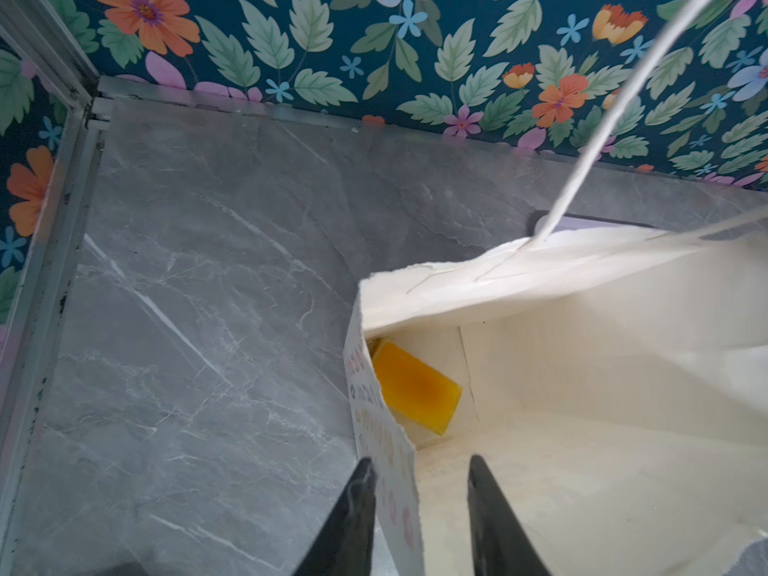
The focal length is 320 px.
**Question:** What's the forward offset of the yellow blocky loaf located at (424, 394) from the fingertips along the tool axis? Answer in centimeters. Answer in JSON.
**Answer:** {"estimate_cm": 16.1}

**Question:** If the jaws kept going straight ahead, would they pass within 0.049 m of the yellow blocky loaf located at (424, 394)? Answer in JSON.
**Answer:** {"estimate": false}

